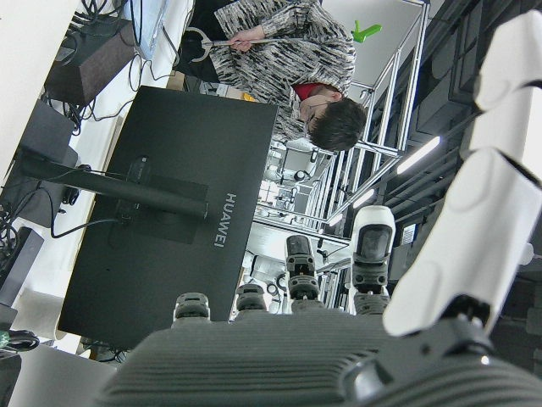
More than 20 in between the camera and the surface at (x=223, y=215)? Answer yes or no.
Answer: yes
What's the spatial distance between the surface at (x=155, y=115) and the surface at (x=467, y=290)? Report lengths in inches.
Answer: Approximately 32.2 in.
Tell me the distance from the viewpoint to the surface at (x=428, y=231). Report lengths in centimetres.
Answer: 10.4 cm, roughly.
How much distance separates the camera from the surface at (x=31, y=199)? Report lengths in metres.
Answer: It's 0.707 m away.
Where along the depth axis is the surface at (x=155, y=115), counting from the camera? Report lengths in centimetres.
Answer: Approximately 82.4 cm.
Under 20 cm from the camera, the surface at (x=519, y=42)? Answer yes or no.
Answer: yes
